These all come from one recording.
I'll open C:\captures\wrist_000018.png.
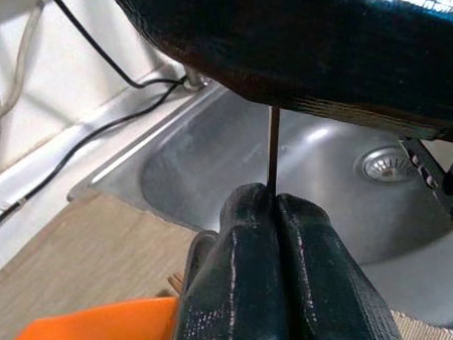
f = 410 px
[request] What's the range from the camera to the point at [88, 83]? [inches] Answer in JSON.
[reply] {"estimate_in": 21.5}
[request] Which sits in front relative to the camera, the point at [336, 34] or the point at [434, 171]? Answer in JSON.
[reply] {"estimate": "point at [336, 34]"}
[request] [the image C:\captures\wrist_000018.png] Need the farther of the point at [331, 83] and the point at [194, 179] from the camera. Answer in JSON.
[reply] {"estimate": "point at [194, 179]"}
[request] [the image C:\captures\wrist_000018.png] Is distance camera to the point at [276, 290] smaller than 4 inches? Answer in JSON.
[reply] {"estimate": true}
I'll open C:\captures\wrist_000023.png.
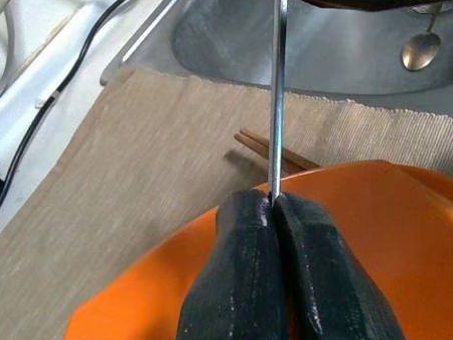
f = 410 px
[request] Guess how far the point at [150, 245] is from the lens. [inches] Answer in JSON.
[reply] {"estimate_in": 11.0}
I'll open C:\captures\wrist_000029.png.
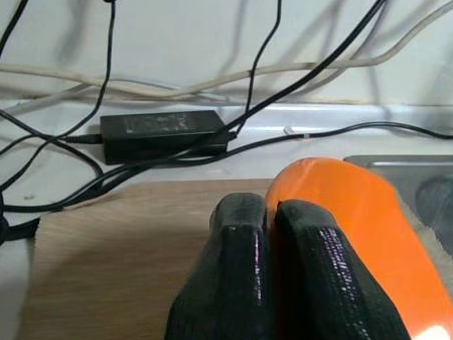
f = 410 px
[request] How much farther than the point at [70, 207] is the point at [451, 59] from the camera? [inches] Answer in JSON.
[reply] {"estimate_in": 7.5}
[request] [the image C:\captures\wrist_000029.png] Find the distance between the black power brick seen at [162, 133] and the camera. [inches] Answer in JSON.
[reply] {"estimate_in": 16.7}
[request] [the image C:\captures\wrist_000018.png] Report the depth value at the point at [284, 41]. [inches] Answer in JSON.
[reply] {"estimate_in": 2.5}
